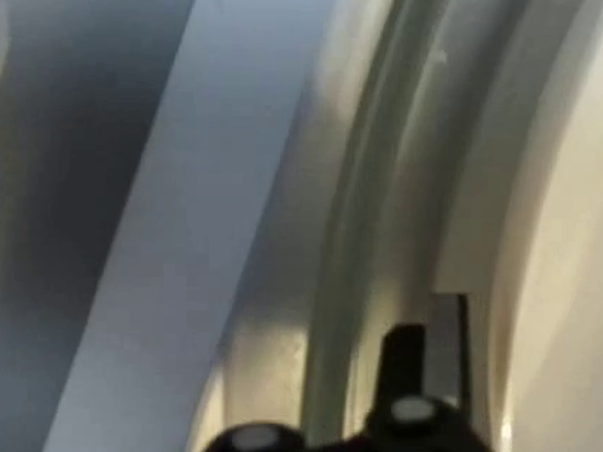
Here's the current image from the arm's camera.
| pixel (63, 97) distance to camera | 16.1 cm |
| pixel (198, 374) distance from viewpoint | 14.7 cm |
| pixel (315, 120) z-depth | 14.6 cm |
| pixel (175, 260) observed depth | 15.3 cm |
| pixel (388, 167) range from camera | 15.7 cm |
| pixel (305, 415) distance to camera | 15.6 cm |
